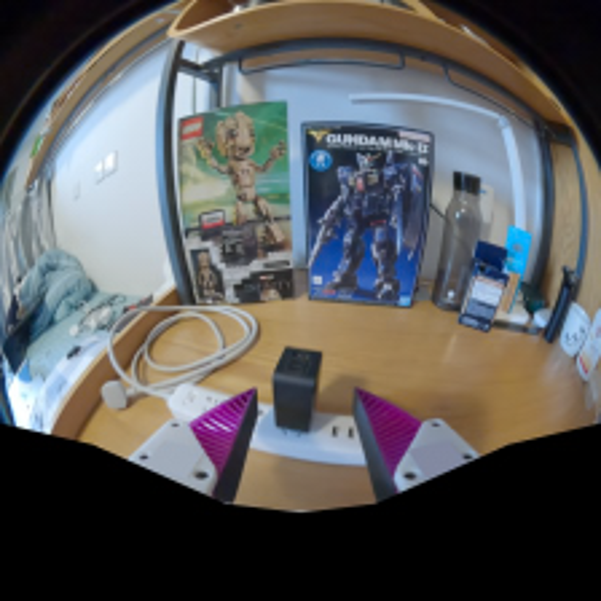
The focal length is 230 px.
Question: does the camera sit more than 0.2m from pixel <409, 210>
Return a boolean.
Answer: true

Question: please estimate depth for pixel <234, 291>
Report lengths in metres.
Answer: 0.414m

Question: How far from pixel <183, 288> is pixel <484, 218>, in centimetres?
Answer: 63.7cm

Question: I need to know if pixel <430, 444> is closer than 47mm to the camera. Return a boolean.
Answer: false

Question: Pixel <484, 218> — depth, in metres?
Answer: 0.364m

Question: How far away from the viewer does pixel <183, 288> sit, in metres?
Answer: 0.404m

